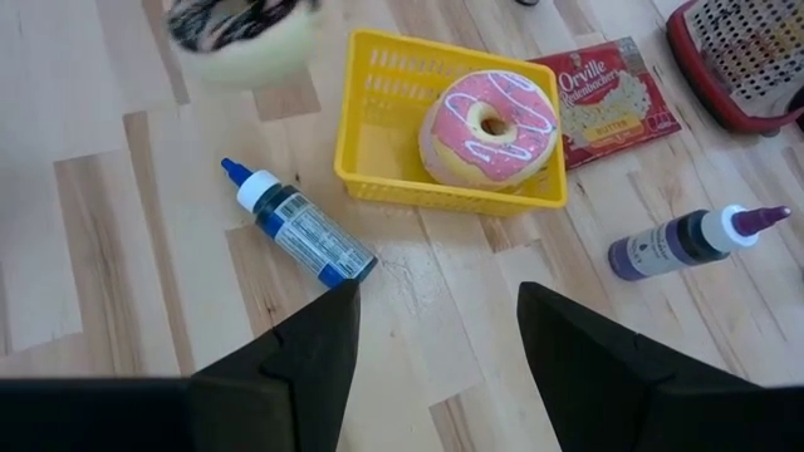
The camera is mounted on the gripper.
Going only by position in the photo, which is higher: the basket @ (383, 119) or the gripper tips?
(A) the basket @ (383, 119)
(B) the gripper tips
A
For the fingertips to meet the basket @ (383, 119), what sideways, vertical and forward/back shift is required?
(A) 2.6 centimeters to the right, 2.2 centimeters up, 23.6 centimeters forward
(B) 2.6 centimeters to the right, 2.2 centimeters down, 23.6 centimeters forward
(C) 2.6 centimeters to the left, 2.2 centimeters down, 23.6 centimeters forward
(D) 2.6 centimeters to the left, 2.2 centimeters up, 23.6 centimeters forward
D
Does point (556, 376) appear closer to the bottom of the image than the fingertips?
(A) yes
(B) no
A
